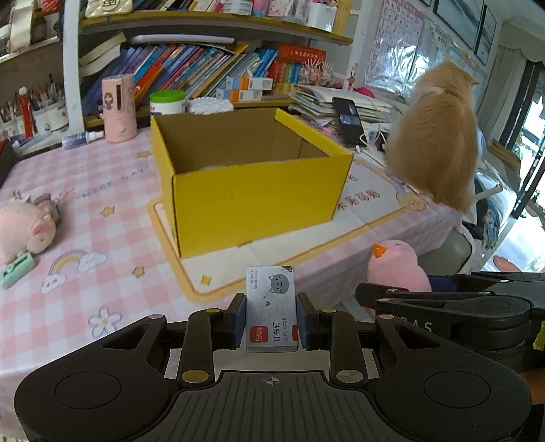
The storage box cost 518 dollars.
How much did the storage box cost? 518 dollars
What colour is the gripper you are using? My gripper is black.
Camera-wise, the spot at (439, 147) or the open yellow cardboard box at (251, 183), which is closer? open yellow cardboard box
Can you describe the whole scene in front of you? I see a cluttered table covered with a pale patterned cloth, with an open yellow box standing on it. Shelves full of books line the back, and papers are piled up near the wall. A fluffy orange-tan furry shape is at the upper right, and my black gripper is in the foreground.
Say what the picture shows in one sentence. A black gripper is over a patterned tablecloth with an open box on it, and shelves of books stand behind.
